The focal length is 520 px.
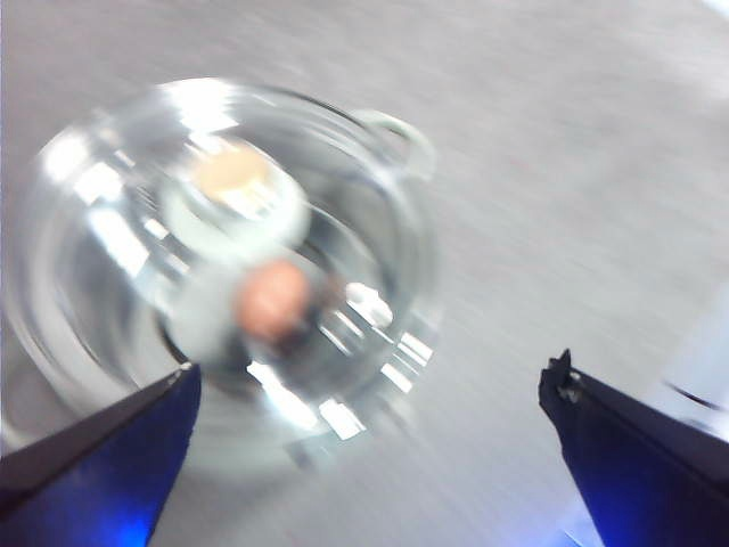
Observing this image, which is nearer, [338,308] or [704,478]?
[704,478]

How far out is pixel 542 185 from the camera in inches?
21.45

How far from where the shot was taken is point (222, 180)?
0.870 feet

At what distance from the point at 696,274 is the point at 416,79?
1.182 ft

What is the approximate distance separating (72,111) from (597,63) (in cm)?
59.7

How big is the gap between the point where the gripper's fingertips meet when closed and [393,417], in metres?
0.294

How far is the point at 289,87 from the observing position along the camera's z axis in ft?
1.827

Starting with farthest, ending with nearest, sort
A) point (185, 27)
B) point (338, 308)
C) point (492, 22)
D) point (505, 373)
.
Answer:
1. point (492, 22)
2. point (185, 27)
3. point (505, 373)
4. point (338, 308)

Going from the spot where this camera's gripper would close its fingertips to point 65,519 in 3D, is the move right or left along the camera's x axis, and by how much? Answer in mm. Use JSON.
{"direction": "left", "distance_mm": 31}

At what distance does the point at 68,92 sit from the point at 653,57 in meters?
0.683

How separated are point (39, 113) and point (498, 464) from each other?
1.861 ft

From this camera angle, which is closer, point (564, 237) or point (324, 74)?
point (564, 237)

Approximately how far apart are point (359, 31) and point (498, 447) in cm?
61.7

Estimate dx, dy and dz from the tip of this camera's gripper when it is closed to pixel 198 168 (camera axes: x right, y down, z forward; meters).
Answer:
(-0.089, -0.081, 0.134)

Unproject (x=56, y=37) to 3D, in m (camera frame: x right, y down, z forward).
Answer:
(-0.332, -0.249, 0.543)

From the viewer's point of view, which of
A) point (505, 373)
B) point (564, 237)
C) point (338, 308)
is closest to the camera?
point (338, 308)

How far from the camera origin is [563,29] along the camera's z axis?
2.192ft

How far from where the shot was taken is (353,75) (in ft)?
1.904

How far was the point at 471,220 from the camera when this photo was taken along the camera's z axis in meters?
0.512

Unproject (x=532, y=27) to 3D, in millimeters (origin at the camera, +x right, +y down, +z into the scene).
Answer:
(203, -313, 662)

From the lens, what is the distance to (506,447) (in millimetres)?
87

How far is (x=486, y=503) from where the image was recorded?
0.078 metres

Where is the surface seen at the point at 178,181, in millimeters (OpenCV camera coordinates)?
(-107, -51, 285)

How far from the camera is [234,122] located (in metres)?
0.348

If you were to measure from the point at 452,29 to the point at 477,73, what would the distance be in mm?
77

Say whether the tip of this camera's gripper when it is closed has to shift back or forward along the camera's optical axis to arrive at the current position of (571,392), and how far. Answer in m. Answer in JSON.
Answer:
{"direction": "back", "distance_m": 0.036}

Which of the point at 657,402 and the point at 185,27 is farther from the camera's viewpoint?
the point at 185,27
